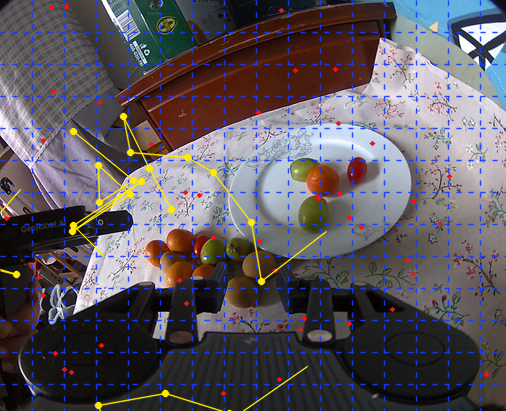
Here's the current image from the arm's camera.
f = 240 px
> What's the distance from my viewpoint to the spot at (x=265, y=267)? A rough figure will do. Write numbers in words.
Twenty centimetres.
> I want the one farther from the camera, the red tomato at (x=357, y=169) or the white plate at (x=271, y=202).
The white plate.
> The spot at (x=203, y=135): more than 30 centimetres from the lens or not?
Yep.
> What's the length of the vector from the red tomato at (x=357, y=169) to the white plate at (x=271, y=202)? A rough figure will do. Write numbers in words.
Ten centimetres.
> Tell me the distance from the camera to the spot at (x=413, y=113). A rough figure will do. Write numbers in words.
Twenty-six centimetres.
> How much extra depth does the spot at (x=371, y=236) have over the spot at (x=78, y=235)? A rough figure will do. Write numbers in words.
Four centimetres.
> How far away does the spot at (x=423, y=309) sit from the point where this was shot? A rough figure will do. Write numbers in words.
Thirteen centimetres.
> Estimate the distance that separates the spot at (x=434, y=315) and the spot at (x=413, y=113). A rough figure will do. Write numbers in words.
Twenty-eight centimetres.
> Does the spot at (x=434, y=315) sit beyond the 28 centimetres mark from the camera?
Nope.
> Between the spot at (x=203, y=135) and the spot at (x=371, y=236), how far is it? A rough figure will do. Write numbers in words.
Thirty-five centimetres.
